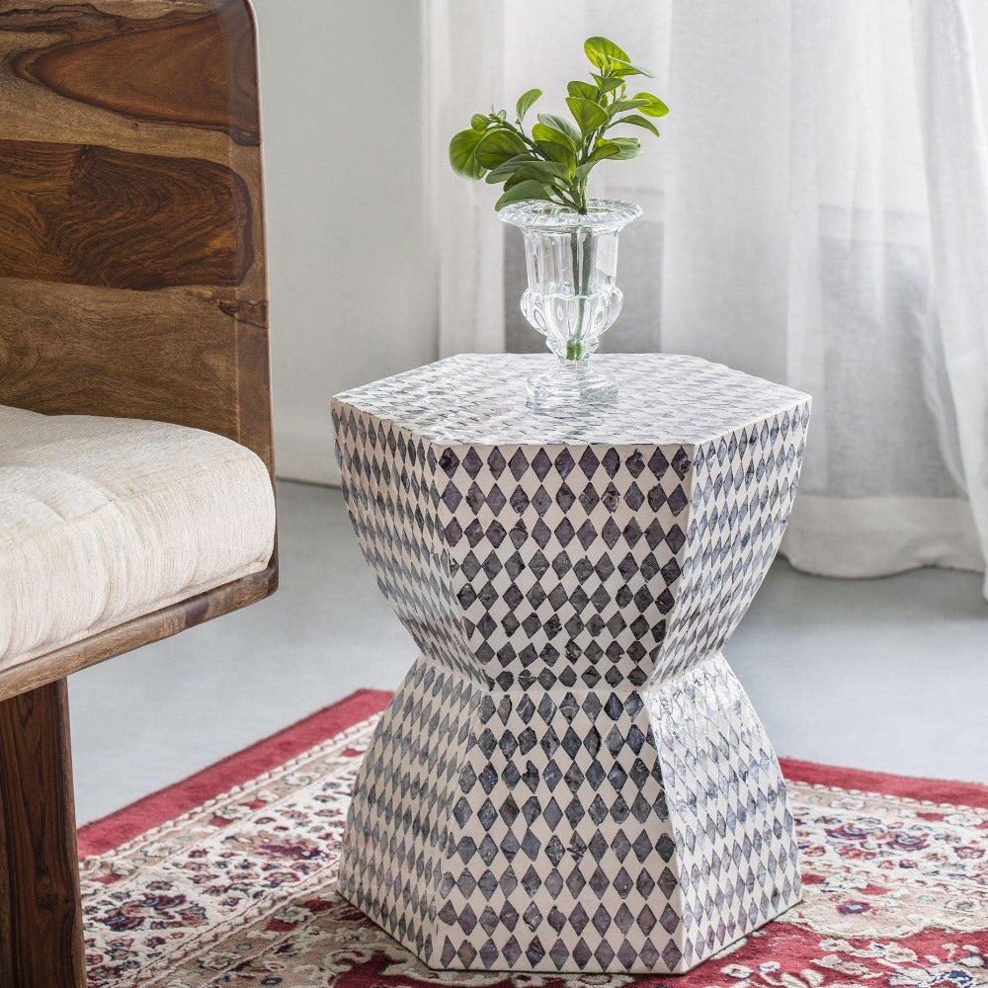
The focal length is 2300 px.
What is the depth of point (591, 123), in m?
1.88
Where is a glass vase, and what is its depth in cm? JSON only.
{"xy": [571, 291], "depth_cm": 191.4}
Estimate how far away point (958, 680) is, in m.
2.55
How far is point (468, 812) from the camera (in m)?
1.89
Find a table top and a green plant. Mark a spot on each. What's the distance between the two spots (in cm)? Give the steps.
Table top: at (626, 421), depth ≈ 186.5 cm
Green plant: at (558, 137), depth ≈ 188.8 cm
Gap across the image ≈ 24.0 cm
Depth gap = 188.8 - 186.5 = 2.3 cm
Total distance = √(gap across the image² + depth gap²) = √(24.0² + 2.3²) = 24.1 cm
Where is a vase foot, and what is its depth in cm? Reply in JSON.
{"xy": [570, 387], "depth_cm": 194.0}
